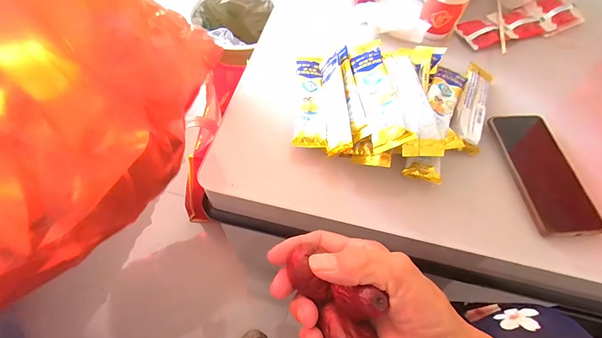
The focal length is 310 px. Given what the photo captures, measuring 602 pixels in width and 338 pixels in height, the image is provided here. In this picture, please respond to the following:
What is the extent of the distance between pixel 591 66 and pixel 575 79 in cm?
3.6

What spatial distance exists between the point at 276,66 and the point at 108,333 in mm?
1077

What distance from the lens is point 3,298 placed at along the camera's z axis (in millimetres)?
333

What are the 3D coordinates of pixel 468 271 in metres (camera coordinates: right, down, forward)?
(0.203, 0.125, 0.374)

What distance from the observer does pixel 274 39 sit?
0.48m

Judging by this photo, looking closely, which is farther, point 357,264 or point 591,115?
point 591,115

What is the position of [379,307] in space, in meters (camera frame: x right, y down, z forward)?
(0.047, 0.083, 0.185)

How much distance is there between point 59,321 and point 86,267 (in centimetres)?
16.4

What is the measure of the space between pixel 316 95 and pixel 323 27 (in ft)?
0.58

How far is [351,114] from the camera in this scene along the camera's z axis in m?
0.36

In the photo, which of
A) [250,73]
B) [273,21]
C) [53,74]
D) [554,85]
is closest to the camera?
[53,74]

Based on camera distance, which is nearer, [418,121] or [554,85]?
[418,121]

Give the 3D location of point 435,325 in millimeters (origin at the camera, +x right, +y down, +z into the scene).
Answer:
(79, 93, 181)

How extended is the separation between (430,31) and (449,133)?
0.23 metres

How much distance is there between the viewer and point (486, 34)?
50.7 centimetres

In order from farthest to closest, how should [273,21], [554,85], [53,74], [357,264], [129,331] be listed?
[129,331] → [554,85] → [273,21] → [53,74] → [357,264]

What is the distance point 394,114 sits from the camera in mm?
333

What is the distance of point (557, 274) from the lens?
332 mm

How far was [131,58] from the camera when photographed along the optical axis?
12.74 inches

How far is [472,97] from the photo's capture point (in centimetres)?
42.1

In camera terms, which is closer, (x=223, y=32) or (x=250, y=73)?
(x=250, y=73)

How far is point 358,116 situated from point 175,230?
99.5 cm

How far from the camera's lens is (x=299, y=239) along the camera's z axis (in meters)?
0.24
